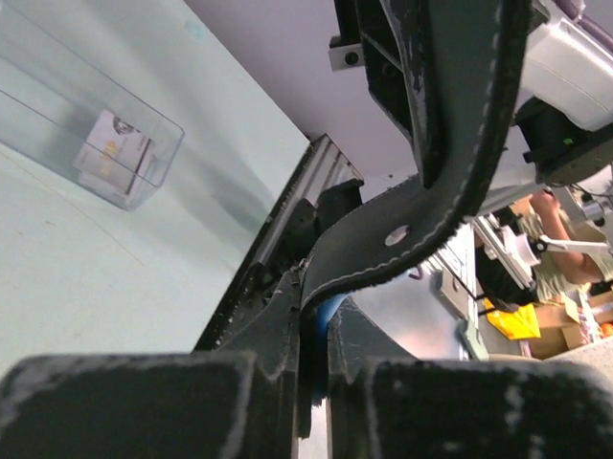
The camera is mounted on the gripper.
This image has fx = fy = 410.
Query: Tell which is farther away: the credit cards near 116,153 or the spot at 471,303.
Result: The spot at 471,303.
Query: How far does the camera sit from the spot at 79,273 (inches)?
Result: About 15.3 in.
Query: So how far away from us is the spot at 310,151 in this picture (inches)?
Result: About 30.9 in.
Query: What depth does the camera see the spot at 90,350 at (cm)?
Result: About 36.8 cm.
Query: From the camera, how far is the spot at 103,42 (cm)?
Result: About 52.6 cm.
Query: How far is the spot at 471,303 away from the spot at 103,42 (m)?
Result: About 0.933 m.
